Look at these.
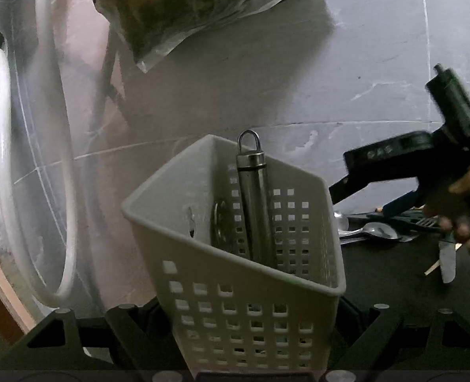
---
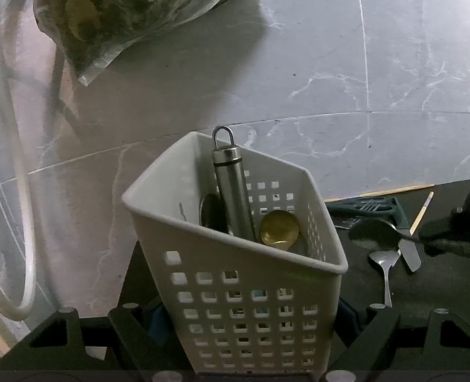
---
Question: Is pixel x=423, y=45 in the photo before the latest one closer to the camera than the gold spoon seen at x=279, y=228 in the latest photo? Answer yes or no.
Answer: no

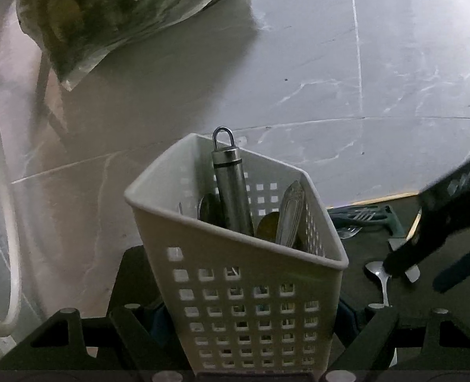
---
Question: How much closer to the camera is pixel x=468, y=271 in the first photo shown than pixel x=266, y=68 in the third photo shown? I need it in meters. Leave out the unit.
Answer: 0.106

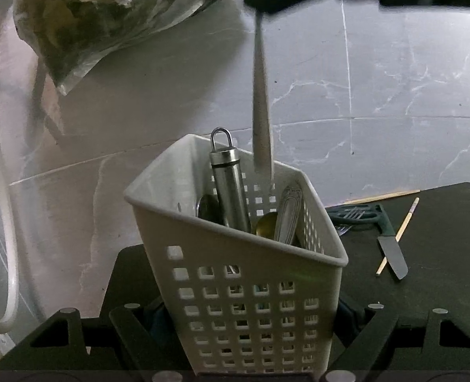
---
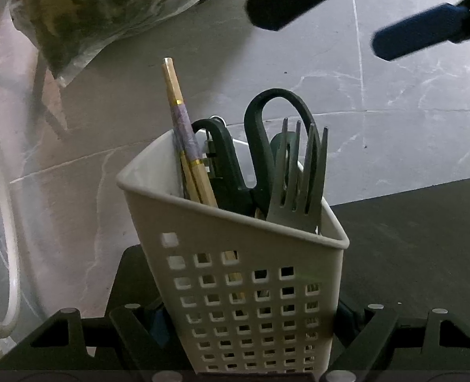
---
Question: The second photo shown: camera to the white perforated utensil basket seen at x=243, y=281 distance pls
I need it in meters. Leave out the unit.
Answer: 0.103

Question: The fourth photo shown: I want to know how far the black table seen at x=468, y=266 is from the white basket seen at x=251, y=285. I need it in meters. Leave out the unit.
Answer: 0.320

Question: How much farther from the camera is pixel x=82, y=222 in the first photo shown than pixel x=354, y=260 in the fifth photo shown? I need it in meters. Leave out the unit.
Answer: 0.147

